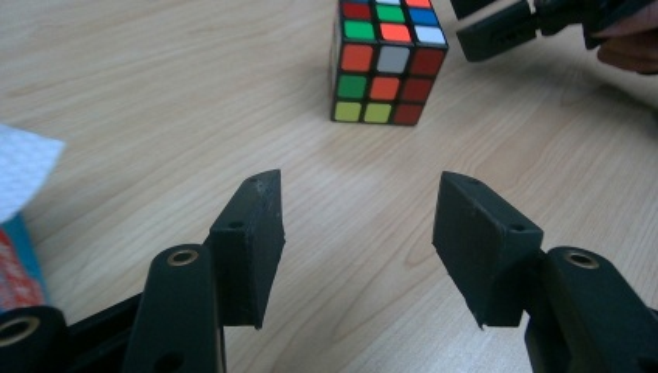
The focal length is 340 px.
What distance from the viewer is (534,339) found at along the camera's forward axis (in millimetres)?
67

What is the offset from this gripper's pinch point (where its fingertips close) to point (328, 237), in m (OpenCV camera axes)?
(-0.010, 0.018, 0.052)

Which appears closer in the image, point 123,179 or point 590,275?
point 590,275

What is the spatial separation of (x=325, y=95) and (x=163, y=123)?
0.332ft

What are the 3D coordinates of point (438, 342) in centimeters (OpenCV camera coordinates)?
(4.7, 6.6, 14.1)

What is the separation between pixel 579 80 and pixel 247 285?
311 millimetres

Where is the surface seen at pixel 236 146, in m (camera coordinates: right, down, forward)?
(-0.052, -0.022, 0.191)

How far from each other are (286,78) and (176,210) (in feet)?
0.383

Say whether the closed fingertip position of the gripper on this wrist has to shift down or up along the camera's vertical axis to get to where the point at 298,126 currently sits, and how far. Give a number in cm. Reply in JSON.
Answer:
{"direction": "up", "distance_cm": 4.3}

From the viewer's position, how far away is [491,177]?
0.646ft

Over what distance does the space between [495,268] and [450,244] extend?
20 millimetres

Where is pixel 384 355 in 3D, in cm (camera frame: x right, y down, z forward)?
(2.3, 6.9, 13.6)

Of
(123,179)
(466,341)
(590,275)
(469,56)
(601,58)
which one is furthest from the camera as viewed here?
(601,58)

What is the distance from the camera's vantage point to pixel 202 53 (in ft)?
0.776

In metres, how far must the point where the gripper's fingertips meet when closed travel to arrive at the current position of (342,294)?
0.055

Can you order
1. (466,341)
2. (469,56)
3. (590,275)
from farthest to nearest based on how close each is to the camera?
(469,56)
(466,341)
(590,275)

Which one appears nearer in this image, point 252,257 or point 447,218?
point 252,257

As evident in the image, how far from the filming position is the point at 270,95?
0.716 ft

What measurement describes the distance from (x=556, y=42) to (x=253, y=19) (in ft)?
0.869

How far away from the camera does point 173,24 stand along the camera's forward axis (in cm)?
25.3

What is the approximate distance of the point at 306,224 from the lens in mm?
167

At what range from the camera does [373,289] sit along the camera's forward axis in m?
0.151

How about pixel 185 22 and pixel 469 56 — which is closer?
pixel 469 56

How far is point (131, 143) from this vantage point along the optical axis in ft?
0.607

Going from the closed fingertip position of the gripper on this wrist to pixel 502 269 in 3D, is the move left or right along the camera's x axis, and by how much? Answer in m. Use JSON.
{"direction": "right", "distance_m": 0.027}

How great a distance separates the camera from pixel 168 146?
18.6 cm

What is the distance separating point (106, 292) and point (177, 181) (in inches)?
2.38
